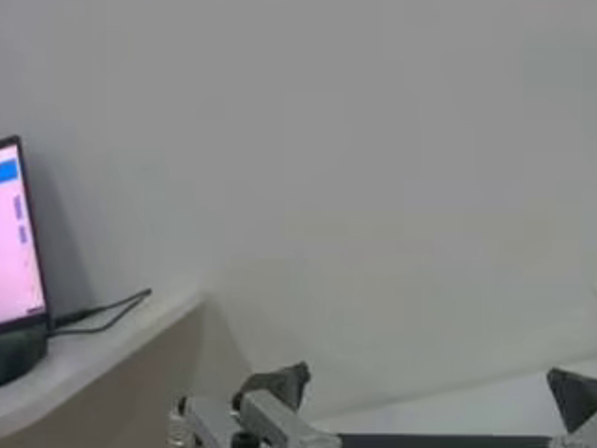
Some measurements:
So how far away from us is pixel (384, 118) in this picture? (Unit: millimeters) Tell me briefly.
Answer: Maybe 728 mm.
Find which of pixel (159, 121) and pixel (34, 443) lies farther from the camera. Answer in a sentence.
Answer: Pixel (34, 443) is deeper.
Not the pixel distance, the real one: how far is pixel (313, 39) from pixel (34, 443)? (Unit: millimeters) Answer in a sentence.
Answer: I'd say 702 mm.
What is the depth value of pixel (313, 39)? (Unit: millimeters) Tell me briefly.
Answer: Close to 735 mm.
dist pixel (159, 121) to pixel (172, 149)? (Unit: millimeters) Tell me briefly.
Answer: Estimated: 38 mm.
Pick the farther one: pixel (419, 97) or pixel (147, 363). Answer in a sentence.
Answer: That would be pixel (147, 363).
